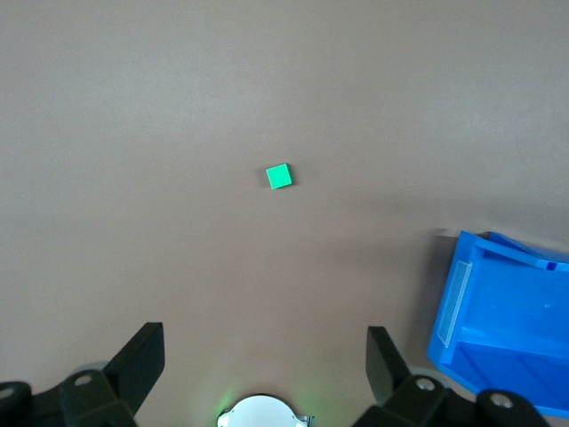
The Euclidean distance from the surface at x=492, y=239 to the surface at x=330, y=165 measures 31 centimeters.
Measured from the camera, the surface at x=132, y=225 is 64 centimeters away.
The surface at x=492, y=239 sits 60 centimeters from the camera.
